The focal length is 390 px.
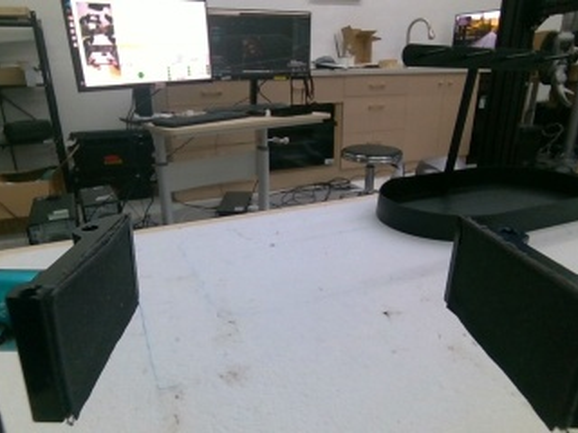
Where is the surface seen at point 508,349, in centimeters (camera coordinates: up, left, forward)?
(-2.7, -4.4, 8.2)

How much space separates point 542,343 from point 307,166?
293.7 centimetres

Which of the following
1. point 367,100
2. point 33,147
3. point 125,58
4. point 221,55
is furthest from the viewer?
point 367,100

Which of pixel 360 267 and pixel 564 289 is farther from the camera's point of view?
pixel 360 267

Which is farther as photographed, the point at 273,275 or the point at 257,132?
the point at 257,132

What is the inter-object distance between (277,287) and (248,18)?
1.809 metres

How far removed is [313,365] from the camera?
245 mm

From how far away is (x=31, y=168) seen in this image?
2556 mm

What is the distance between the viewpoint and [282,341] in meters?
0.265

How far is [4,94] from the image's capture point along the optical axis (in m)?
2.474

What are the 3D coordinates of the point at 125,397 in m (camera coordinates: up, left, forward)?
(-0.104, 0.094, 0.215)

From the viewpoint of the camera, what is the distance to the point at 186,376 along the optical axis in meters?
0.233

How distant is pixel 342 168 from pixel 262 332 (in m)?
2.868

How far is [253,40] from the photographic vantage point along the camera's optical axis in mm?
1875

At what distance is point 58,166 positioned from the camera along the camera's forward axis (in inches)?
91.60

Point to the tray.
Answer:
(494, 202)

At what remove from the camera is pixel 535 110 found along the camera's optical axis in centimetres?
343.9

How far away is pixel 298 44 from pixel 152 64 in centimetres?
74.4
